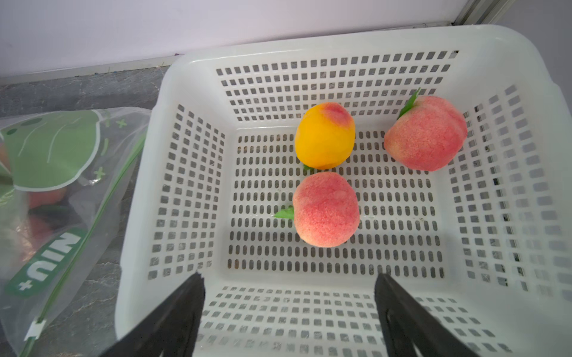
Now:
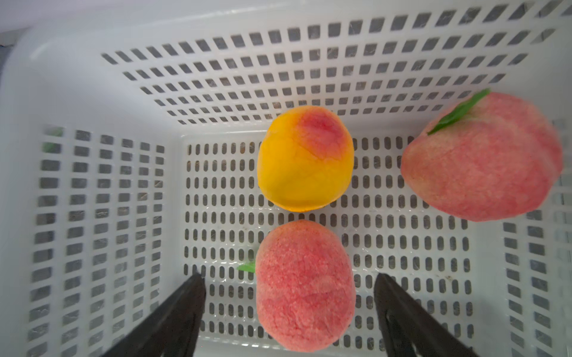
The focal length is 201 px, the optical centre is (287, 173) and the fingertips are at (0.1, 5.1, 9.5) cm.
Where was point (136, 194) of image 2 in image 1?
[209, 160]
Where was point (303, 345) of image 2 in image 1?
[330, 228]
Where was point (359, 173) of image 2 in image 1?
[358, 153]
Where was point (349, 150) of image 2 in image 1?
[353, 125]
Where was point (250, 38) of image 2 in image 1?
[300, 64]
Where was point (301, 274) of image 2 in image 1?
[327, 187]
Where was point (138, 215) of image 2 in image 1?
[209, 174]
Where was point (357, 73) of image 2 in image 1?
[355, 86]
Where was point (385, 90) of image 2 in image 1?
[371, 98]
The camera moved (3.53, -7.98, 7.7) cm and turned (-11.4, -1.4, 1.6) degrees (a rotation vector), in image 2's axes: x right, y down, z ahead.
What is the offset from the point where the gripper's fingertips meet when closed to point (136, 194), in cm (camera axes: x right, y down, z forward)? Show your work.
Match in image 1: (209, 160)
Lens distortion: small
With the camera's turn undone = (209, 160) rotated by (11.4, 1.4, -1.6) degrees = (211, 121)
Disparity in x = 211 - 136 = 75 px
Pixels from centre = 211 - 287 = -76 px
Depth = (focal length * move right - pixels from centre * move ahead) / disparity = (201 * 3.53 - (-76) * 7.7) / 75 = (709.53 - (-585.2)) / 75 = 1294.73 / 75 = 17.3 cm
Right of the camera = (x - centre x) * depth / focal length = (136 - 287) * 17.3 / 201 = -13.0 cm
Down from the camera = (y - centre y) * depth / focal length = (194 - 173) * 17.3 / 201 = 1.8 cm
From the fingertips = (right, down, depth) - fingertips = (-13.0, 1.8, 17.3) - (0.1, 5.1, 9.5) = (-13.1, -3.3, 7.8) cm
Between the fingers? no
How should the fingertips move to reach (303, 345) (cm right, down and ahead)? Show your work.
Match in image 1: (330, 228)
Lens distortion: small
With the camera's turn undone = (330, 228) rotated by (11.4, 1.4, -1.6) degrees = (335, 186)
Disparity in y = 186 - 345 = -159 px
Pixels from centre = 186 - 173 = 13 px
Depth = (focal length * move down - pixels from centre * move ahead) / disparity = (201 * (-7.98) - 13 * 7.7) / (-159) = (-1603.98 - 100.1) / (-159) = -1704.08 / (-159) = 10.7 cm
Right of the camera ~ 0.9 cm
Down from the camera ~ 8.6 cm
From the fingertips = (right, down, depth) - fingertips = (0.9, 8.6, 10.7) - (0.1, 5.1, 9.5) = (0.8, 3.5, 1.2) cm
Between the fingers? no
